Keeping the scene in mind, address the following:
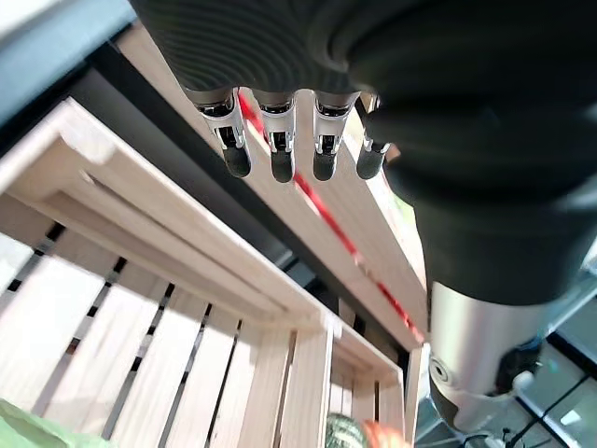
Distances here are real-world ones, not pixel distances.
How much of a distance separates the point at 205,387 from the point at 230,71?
0.446 m

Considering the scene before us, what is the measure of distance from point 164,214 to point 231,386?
300 mm

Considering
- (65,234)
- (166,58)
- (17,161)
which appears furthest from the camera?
(65,234)

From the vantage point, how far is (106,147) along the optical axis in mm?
213

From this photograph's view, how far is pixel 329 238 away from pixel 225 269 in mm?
152

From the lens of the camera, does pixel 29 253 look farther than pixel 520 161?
Yes

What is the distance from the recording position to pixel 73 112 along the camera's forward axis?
0.196 meters

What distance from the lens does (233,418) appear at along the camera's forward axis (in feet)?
1.483

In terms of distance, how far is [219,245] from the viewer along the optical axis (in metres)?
0.342

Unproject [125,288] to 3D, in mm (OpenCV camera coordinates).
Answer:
(-211, 56, 350)

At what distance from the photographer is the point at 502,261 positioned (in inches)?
2.49

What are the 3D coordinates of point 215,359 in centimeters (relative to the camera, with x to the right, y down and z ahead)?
(-13.3, 17.8, 44.5)

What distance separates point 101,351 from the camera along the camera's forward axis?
31.8 cm

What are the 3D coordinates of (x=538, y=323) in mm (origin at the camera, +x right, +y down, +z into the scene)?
(61, 21, 76)

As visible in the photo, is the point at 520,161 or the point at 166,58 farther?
the point at 166,58

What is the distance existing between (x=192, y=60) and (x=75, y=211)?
31.0 centimetres

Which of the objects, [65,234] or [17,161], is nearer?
[17,161]

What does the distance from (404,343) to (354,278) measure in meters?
0.365

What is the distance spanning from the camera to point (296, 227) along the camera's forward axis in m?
0.403

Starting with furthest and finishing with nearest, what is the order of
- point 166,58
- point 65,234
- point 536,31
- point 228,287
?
point 228,287 > point 65,234 > point 166,58 > point 536,31

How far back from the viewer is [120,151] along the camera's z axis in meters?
0.227

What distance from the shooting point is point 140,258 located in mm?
366

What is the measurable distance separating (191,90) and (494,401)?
16.8 centimetres
